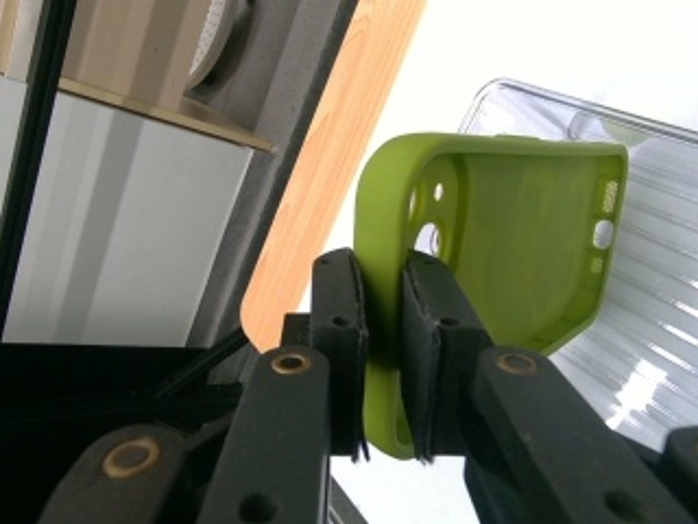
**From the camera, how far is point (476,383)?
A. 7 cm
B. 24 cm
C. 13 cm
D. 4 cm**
A

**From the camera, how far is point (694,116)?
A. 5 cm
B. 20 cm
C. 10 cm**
B

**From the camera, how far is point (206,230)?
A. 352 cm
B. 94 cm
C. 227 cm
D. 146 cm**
D

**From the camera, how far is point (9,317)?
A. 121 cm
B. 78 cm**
A

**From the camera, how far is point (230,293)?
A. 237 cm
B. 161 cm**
B

